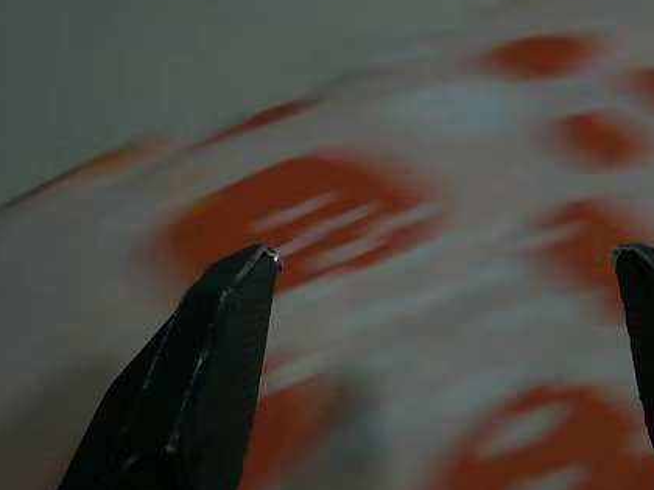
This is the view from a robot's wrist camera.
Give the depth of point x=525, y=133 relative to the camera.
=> Around 28.0 cm
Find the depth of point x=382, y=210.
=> Around 23.3 cm
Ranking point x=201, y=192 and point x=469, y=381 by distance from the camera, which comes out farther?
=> Point x=201, y=192
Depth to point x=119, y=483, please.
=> Around 6.8 cm
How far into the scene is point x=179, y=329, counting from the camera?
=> Around 8.4 cm
